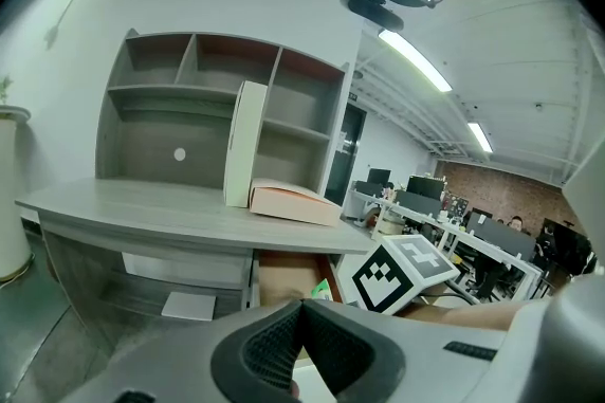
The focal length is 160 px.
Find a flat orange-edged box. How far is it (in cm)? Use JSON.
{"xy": [292, 202], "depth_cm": 39.1}
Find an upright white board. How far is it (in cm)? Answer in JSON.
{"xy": [244, 144], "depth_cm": 36.8}
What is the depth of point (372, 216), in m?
3.410
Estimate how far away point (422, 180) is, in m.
2.025
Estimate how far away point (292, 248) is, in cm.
28.1
